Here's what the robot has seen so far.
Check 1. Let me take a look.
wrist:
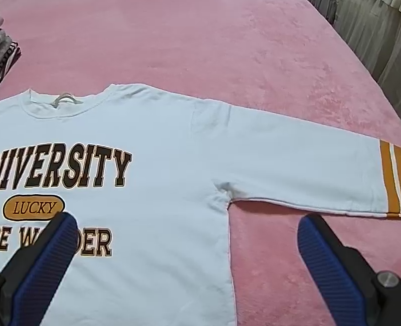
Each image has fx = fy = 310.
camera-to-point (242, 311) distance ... 30.9 cm
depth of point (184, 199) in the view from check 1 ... 38.6 cm
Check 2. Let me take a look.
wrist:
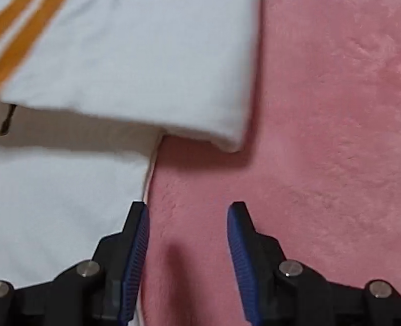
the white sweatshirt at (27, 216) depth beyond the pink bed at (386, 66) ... 3.2 cm
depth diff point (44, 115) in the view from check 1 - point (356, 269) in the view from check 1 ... 39.9 cm
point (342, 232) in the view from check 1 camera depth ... 35.3 cm
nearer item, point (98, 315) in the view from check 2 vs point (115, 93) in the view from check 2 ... Point (98, 315) in the view from check 2
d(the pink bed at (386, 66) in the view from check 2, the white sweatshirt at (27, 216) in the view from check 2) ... 23.4 cm
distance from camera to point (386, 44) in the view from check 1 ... 101.3 cm
